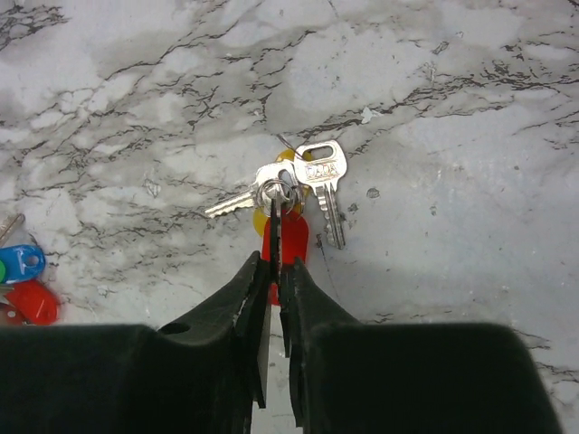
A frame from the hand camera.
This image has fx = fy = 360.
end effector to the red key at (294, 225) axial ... 0.03 m
